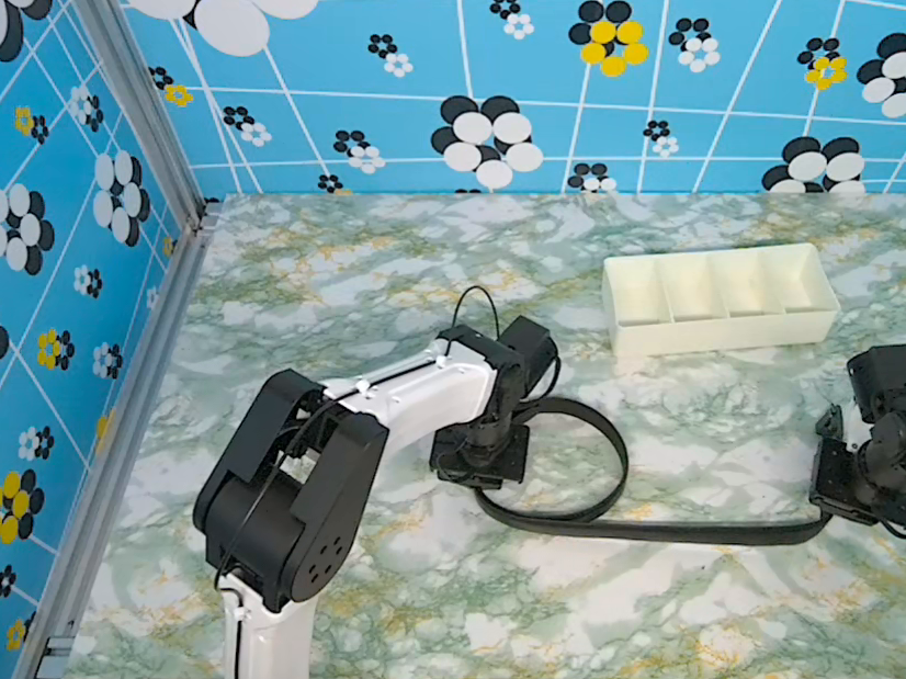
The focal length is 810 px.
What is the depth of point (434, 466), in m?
0.852
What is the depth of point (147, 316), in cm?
115.7
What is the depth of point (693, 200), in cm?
126.0
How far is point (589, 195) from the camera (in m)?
1.259
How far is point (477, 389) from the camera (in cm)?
68.3
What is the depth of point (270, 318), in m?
1.103
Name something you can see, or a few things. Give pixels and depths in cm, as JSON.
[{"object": "white compartment storage tray", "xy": [733, 297], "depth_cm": 111.9}]
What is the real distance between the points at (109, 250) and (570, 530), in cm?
69.8
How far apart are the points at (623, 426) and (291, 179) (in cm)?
63.2
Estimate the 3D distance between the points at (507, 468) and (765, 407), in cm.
35.9
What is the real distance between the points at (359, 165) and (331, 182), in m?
0.061
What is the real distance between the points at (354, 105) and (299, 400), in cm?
68.4
